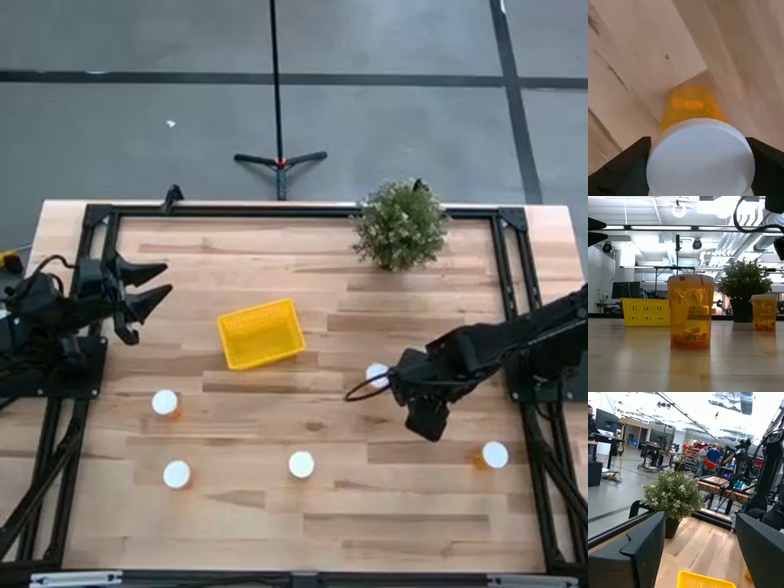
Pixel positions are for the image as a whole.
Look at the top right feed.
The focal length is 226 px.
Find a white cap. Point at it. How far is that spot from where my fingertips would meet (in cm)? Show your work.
Where the fingertips would meet: pixel (702, 145), depth ≈ 10.9 cm
White cap: pixel (701, 165), depth ≈ 8.1 cm
Forward = object depth − fingertip depth = 8.1 − 10.9 = -2.8 cm
Right of the fingertips ≈ -0.3 cm
Down from the fingertips ≈ 0.2 cm
Total distance = √(forward² + right² + down²) = √((-2.8)² + (-0.3)² + 0.2²) = 2.8 cm
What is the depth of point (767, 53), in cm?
14.7
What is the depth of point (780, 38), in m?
0.143
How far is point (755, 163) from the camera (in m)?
0.089
